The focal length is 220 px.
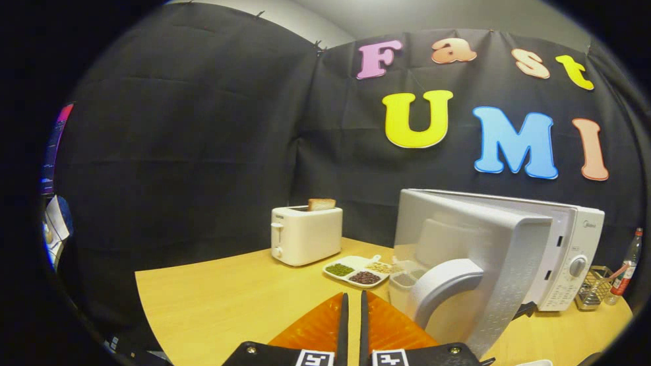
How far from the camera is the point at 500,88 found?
0.580 meters

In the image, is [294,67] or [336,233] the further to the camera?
[294,67]

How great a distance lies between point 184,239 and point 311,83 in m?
1.123

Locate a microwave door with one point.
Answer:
(403, 278)

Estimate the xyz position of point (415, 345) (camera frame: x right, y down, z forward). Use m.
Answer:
(0.035, 0.079, 0.060)

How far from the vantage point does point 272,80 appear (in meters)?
0.983

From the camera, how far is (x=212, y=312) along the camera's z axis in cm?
26.7

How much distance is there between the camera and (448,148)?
0.704 meters

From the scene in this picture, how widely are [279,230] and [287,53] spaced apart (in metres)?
1.150

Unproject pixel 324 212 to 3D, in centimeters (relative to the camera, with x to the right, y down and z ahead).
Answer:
(-0.4, 9.1, 57.5)

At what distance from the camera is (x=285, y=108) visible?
3.437 ft

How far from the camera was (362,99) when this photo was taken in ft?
3.196

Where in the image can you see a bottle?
[622, 282]

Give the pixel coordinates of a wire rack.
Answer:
(592,288)

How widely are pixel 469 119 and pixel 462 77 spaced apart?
0.260m

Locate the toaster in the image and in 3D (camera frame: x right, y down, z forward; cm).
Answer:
[306, 233], at (-5.0, 14.1, 52.1)

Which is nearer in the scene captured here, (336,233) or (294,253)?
(294,253)

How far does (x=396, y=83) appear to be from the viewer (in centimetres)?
88.7

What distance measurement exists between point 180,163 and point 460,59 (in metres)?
1.295

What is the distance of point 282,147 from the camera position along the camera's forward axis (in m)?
1.039

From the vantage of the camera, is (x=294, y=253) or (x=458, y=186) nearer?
(x=294, y=253)
